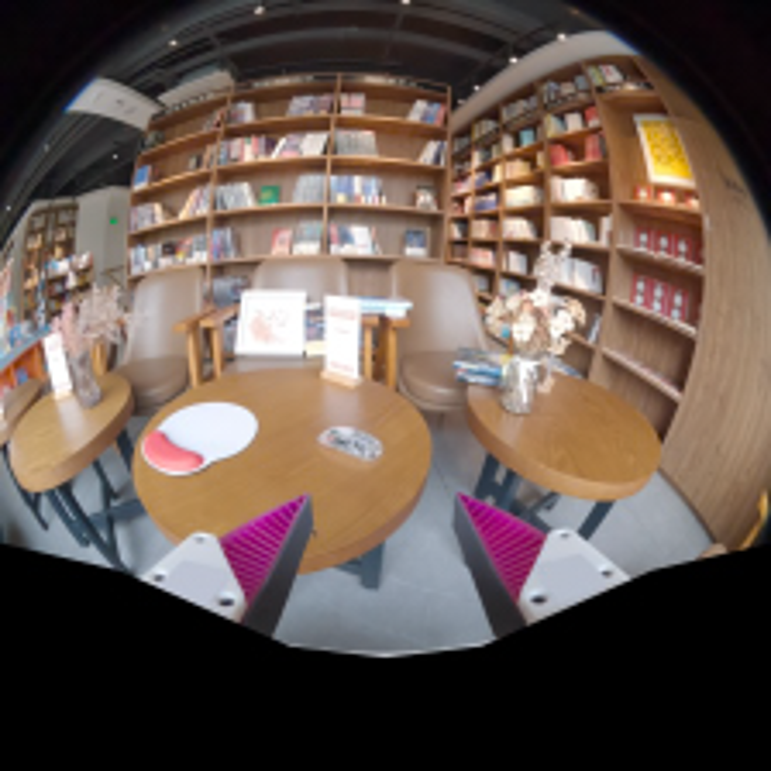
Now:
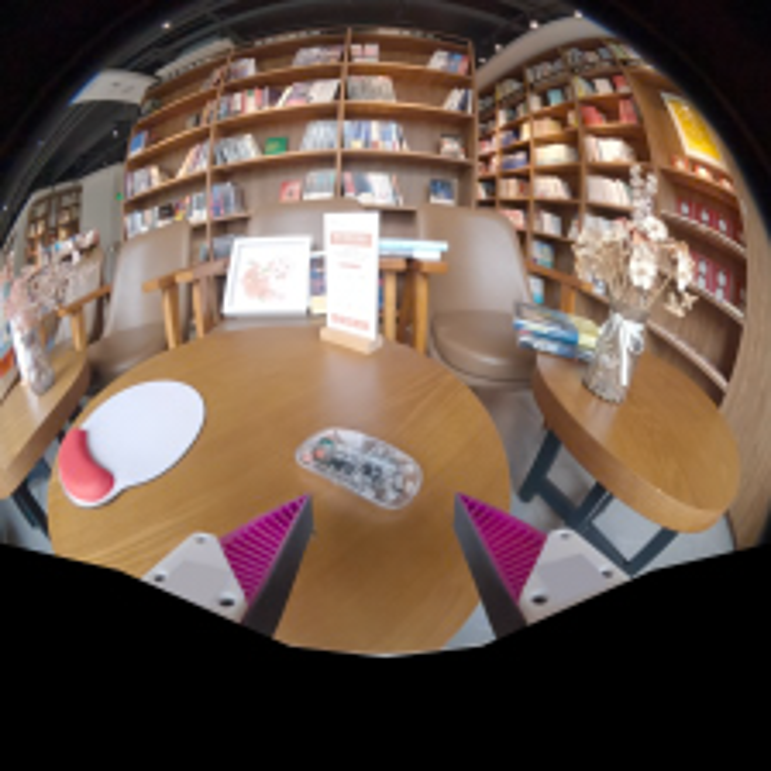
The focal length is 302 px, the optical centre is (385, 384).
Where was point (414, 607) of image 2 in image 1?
[379, 500]
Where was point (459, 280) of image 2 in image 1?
[424, 327]
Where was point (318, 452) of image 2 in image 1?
[329, 438]
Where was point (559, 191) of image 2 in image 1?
[525, 231]
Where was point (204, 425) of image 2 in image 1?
[260, 427]
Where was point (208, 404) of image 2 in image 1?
[258, 416]
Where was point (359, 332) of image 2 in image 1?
[347, 373]
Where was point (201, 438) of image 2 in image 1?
[260, 434]
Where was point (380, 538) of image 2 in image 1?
[362, 474]
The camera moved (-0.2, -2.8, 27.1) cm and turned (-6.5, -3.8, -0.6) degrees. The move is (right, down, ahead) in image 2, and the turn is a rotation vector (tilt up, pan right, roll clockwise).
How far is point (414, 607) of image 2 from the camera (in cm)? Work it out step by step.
Match in image 1: (379, 500)
Lens distortion: too large to triangulate
Depth by eye ≈ 15.9 cm
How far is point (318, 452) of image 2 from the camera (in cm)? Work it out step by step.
Match in image 1: (329, 438)
Lens distortion: small
Without the rotation = (329, 438) rotated by (6.5, 3.8, 0.6) degrees = (350, 402)
Shift in y = 402 − 452 = -50 px
Pixels from centre = 402 − 384 = 18 px
Depth = (focal length × move down − pixels from centre × move ahead) ÷ shift = (302 × (-2.8) − 18 × 27.1) ÷ (-50) = (-845.6 − 487.8) ÷ (-50) = -1333.4 ÷ (-50) = 26.7 cm
